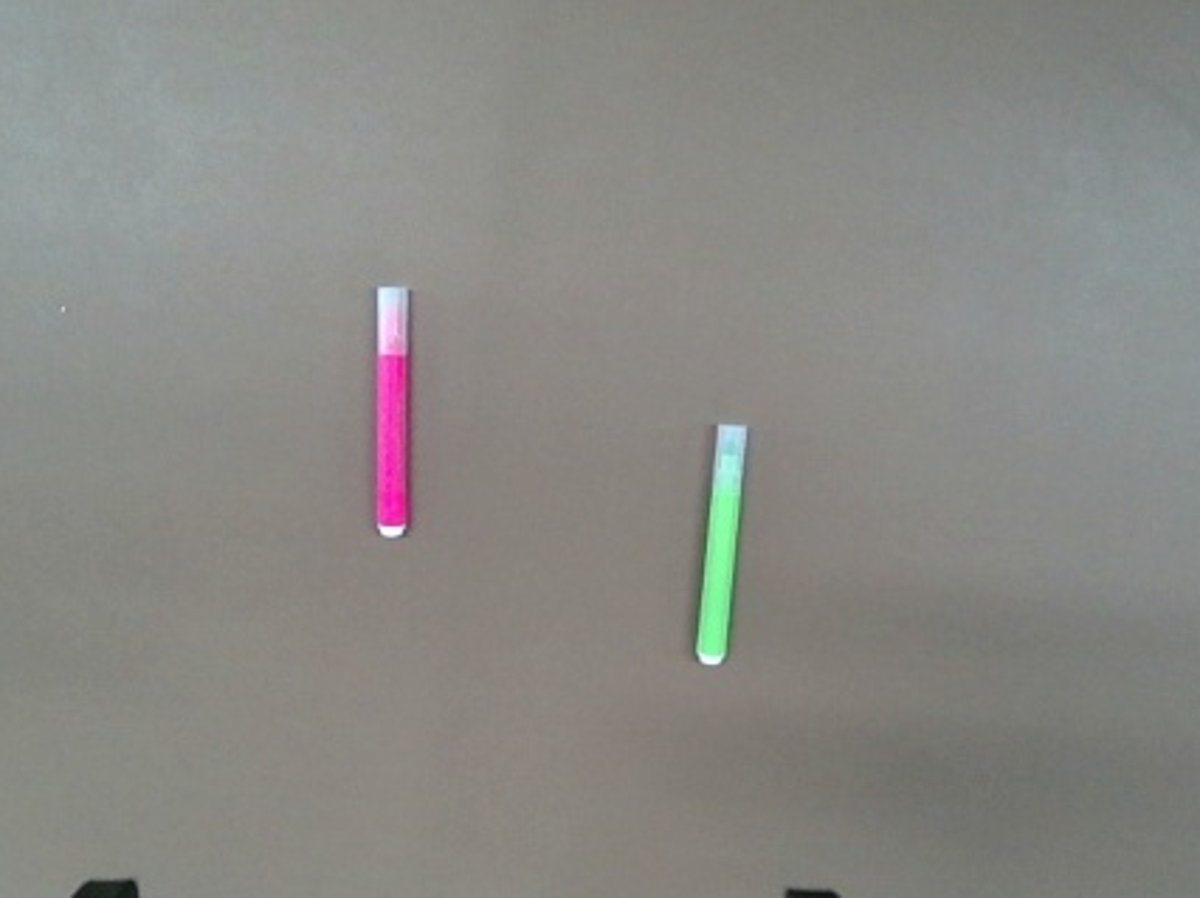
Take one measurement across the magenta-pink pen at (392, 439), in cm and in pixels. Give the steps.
Actual size ≈ 13.3 cm
Endpoints: (392, 288), (392, 536)
Apparent size = 536 − 288 = 248 px
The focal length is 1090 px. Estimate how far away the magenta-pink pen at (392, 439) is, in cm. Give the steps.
Distance from the camera = focal length × actual size / apparent size = 1090 × 13.3 / 248 = 58.5 cm
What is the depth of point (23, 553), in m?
0.60
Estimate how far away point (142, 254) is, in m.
0.58
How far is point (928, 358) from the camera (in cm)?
58.2
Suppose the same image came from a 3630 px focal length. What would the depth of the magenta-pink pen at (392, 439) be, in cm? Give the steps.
Distance from the camera = focal length × actual size / apparent size = 3630 × 13.3 / 248 = 194.7 cm
